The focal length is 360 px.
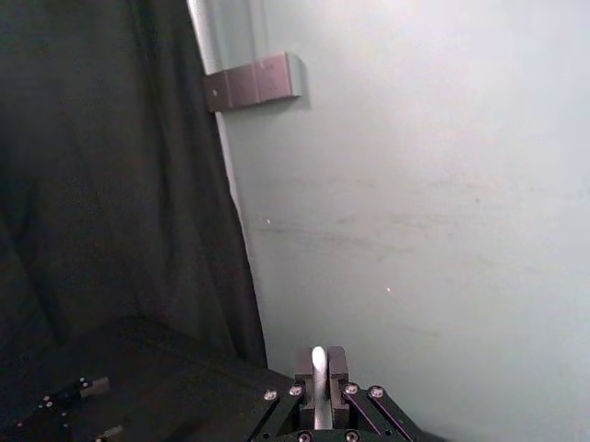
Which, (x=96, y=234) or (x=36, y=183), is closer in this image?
(x=36, y=183)

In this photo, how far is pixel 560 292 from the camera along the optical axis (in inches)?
24.26

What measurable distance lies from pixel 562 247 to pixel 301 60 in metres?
0.601

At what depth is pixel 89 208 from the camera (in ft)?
2.754

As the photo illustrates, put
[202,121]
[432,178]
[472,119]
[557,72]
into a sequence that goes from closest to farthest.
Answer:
[557,72]
[472,119]
[432,178]
[202,121]

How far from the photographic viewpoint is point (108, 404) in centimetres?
62.3

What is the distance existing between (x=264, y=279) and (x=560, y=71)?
803 mm

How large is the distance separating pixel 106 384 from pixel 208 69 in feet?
2.396

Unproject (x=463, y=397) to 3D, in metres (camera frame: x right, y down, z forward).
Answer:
(0.368, 0.385, 0.785)

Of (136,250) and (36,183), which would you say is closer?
(36,183)

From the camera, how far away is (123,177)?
86.7 centimetres

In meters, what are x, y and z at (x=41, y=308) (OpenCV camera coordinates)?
(-0.563, 0.193, 0.798)

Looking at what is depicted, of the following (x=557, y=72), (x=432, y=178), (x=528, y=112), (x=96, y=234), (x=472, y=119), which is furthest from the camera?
(x=96, y=234)

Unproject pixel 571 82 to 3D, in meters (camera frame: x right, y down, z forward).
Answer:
(0.406, -0.204, 0.528)

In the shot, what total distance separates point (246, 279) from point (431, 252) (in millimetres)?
518

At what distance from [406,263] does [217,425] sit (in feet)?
1.550

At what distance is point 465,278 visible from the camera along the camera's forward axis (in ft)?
2.310

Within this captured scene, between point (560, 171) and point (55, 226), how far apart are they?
3.216 ft

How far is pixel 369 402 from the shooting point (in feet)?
0.429

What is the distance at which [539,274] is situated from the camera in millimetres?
627

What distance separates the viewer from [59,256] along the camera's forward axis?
815 mm

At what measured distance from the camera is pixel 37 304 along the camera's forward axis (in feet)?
2.590
